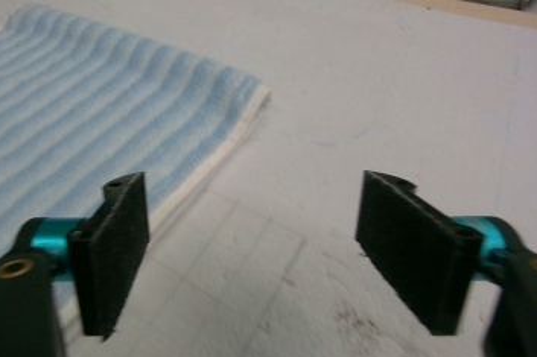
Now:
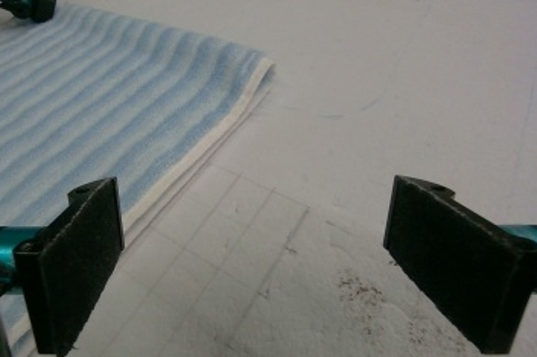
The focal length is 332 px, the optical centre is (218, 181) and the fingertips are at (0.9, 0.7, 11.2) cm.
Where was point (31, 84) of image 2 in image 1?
[17, 98]
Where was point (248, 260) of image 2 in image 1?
[248, 292]
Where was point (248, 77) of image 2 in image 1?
[245, 103]
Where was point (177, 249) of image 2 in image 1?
[176, 280]
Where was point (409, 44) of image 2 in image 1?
[397, 73]
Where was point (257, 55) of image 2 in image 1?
[254, 82]
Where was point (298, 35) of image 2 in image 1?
[291, 60]
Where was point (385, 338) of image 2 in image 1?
out of view
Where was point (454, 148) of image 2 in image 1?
[441, 179]
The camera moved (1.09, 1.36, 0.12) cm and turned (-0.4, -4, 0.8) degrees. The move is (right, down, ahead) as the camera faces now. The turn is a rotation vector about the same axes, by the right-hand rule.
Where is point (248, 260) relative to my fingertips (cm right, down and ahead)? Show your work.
In image 1: (248, 292)
Lens distortion: small
With the camera's turn undone = (248, 292) rotated by (0.4, 4, -0.8) degrees = (273, 290)
Shift in y = 290 - 260 = 30 px
Pixels from centre = 290 - 181 = 109 px
Depth = (focal length · move down - pixels from centre · move ahead) / shift = (332 · 1.36 - 109 · 0.12) / 30 = (451.52 - 13.08) / 30 = 438.44 / 30 = 14.6 cm
Right of the camera = (x - centre x) · depth / focal length = (248 - 218) · 14.6 / 332 = 1.3 cm
Down from the camera = (y - centre y) · depth / focal length = (260 - 181) · 14.6 / 332 = 3.5 cm
From the fingertips = (right, down, depth) - fingertips = (1.3, 3.5, 14.6) - (0.9, 0.7, 11.2) = (0.4, 2.8, 3.4) cm
Would closing now pinch that exact spot? no
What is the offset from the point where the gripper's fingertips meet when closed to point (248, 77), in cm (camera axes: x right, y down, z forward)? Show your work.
In image 1: (245, 103)
Lens distortion: small
With the camera's turn undone = (245, 103) rotated by (0.4, 4, -0.8) degrees = (267, 99)
Shift in y = 99 - 77 = 22 px
Pixels from centre = 99 - 181 = -82 px
Depth = (focal length · move down - pixels from centre · move ahead) / shift = (332 · 1.36 - (-82) · 0.12) / 22 = (451.52 - (-9.84)) / 22 = 461.36 / 22 = 21.0 cm
Right of the camera = (x - centre x) · depth / focal length = (248 - 218) · 21.0 / 332 = 1.9 cm
Down from the camera = (y - centre y) · depth / focal length = (77 - 181) · 21.0 / 332 = -6.6 cm
From the fingertips = (right, down, depth) - fingertips = (1.9, -6.6, 21.0) - (0.9, 0.7, 11.2) = (1.0, -7.3, 9.8) cm
Would closing now pinch that exact spot? no
